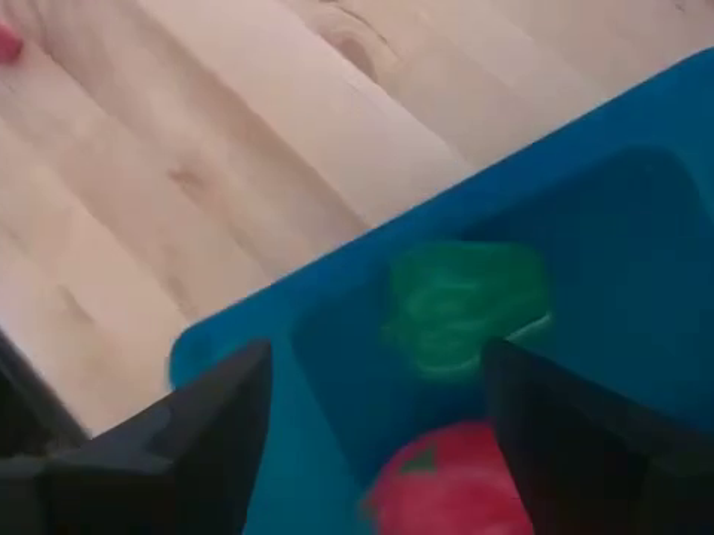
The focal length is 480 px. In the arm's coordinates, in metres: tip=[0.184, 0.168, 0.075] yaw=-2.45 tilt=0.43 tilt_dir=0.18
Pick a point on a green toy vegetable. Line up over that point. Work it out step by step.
Green toy vegetable: pixel (461, 305)
Where the gripper would land: (436, 297)
Offset right in the picture: about 0.008 m
Offset up in the picture: about -0.003 m
Picture right, in the arm's axes = (cos(yaw), sin(yaw)) = (cos(-2.45), sin(-2.45)) = (-0.770, -0.638)
Picture up, in the arm's axes = (-sin(yaw), cos(yaw)) = (0.638, -0.770)
Move = offset right * picture right + offset up * picture up = 0.008 * (-0.770, -0.638) + (-0.003) * (0.638, -0.770) = (-0.008, -0.003) m
Target = tip + move = (0.184, 0.168) + (-0.008, -0.003) = (0.176, 0.165) m
Length of the move = sqrt((-0.008)^2 + (-0.003)^2) = 0.009 m
Lined up to begin with (within 0.02 m)? 0.009 < 0.02, so yes
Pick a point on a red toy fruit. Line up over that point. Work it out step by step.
Red toy fruit: pixel (454, 483)
Where the gripper would land: (436, 297)
Offset right in the picture: about 0.010 m
Offset up in the picture: about -0.060 m
Picture right, in the arm's axes = (cos(yaw), sin(yaw)) = (cos(-2.45), sin(-2.45)) = (-0.770, -0.638)
Picture up, in the arm's axes = (-sin(yaw), cos(yaw)) = (0.638, -0.770)
Move = offset right * picture right + offset up * picture up = 0.010 * (-0.770, -0.638) + (-0.060) * (0.638, -0.770) = (-0.046, 0.040) m
Target = tip + move = (0.184, 0.168) + (-0.046, 0.040) = (0.138, 0.208) m
Length of the move = sqrt((-0.046)^2 + 0.040^2) = 0.061 m
Lined up to begin with (within 0.02 m)? 0.061 >= 0.02, so no
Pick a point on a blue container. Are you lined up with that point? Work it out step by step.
Blue container: pixel (670, 223)
Where the gripper would land: (436, 297)
Offset right in the picture: about 0.073 m
Offset up in the picture: about 0.025 m
Picture right, in the arm's axes = (cos(yaw), sin(yaw)) = (cos(-2.45), sin(-2.45)) = (-0.770, -0.638)
Picture up, in the arm's axes = (-sin(yaw), cos(yaw)) = (0.638, -0.770)
Move = offset right * picture right + offset up * picture up = 0.073 * (-0.770, -0.638) + 0.025 * (0.638, -0.770) = (-0.040, -0.066) m
Target = tip + move = (0.184, 0.168) + (-0.040, -0.066) = (0.144, 0.102) m
Length of the move = sqrt((-0.040)^2 + (-0.066)^2) = 0.077 m
Lined up (within 0.02 m)? 0.077 >= 0.02, so no
